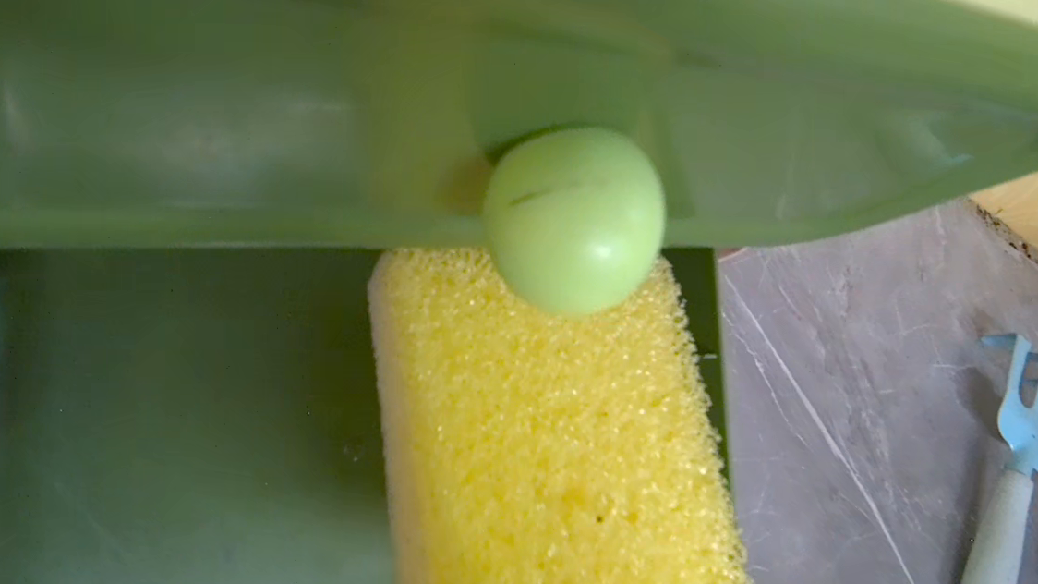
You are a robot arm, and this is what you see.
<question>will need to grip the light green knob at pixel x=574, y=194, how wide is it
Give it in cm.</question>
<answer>2.2cm</answer>
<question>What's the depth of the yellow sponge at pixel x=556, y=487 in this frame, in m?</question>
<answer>0.100m</answer>
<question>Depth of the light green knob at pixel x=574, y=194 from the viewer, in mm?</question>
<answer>73mm</answer>
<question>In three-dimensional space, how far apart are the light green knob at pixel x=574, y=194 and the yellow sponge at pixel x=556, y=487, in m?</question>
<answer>0.048m</answer>
